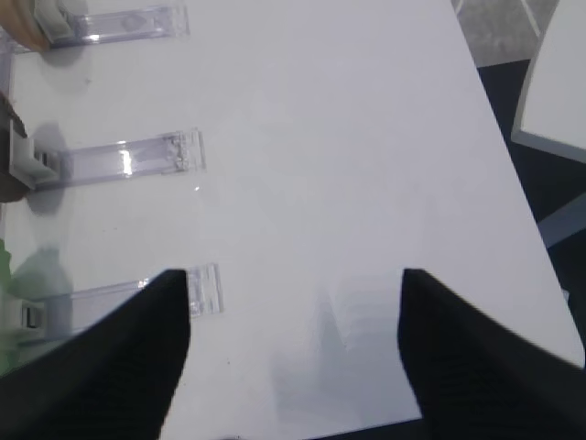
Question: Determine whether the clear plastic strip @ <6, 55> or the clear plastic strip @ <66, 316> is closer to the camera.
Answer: The clear plastic strip @ <66, 316>

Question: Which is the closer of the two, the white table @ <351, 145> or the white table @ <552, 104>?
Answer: The white table @ <351, 145>

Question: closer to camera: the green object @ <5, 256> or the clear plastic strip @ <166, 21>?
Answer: The green object

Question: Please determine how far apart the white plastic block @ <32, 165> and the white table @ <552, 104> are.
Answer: 516mm

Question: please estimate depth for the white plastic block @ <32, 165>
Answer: 349mm

